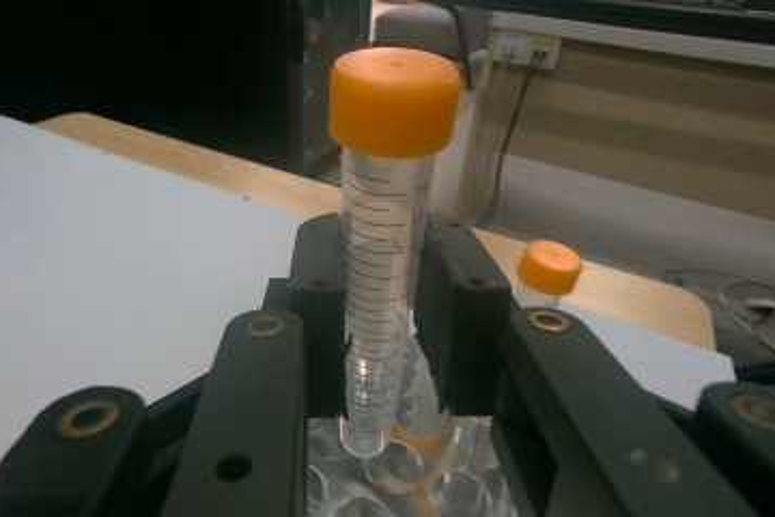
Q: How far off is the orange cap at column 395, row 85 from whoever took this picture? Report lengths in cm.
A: That's 6.1 centimeters.
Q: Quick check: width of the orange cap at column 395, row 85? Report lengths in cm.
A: I'd estimate 1.8 centimeters.
